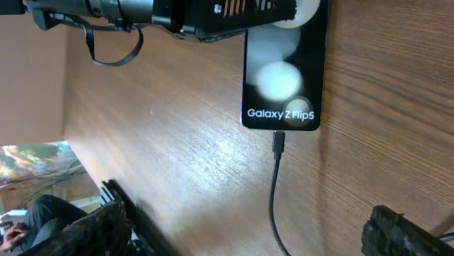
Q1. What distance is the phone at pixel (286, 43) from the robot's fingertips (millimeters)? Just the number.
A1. 193

